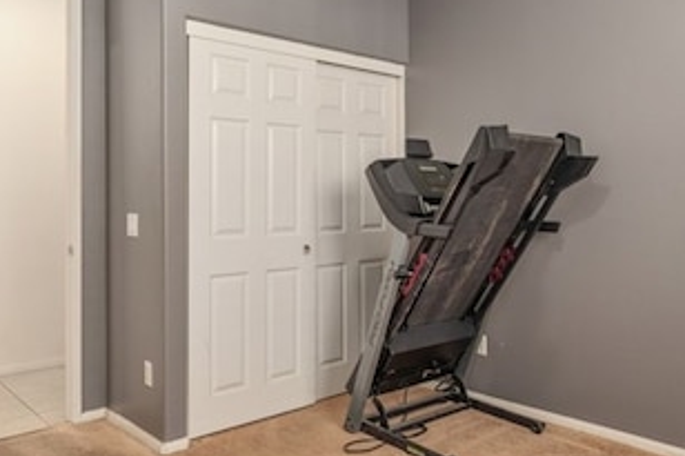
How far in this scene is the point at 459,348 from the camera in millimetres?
3320

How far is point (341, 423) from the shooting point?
338cm

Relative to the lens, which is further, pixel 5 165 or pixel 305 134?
pixel 5 165

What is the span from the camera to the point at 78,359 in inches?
138

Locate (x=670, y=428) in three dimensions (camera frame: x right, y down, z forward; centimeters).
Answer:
(149, 90, 281)

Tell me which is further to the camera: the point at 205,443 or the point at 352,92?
the point at 352,92

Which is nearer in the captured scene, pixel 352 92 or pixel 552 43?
pixel 552 43

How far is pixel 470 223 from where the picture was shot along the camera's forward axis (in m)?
2.78

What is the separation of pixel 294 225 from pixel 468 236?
1.09m

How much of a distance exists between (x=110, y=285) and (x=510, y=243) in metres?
2.10

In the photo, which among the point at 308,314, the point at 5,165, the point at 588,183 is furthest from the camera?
the point at 5,165

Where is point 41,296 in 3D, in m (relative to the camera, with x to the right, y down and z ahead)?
(-2.05, 0.46, 4.72)

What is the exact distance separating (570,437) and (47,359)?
3574mm

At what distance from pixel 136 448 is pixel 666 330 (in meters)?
2.52

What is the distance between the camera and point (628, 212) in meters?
2.94

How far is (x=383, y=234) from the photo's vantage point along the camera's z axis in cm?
404

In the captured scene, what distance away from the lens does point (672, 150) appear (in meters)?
2.77

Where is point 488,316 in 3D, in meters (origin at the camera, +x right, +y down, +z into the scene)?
(0.85, 0.50, 3.62)

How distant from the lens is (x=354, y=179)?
3889 mm

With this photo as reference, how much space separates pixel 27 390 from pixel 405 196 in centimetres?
280

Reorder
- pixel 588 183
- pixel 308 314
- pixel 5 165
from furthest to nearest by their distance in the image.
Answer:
1. pixel 5 165
2. pixel 308 314
3. pixel 588 183

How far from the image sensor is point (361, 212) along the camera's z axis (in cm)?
392

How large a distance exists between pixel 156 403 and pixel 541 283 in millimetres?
1988
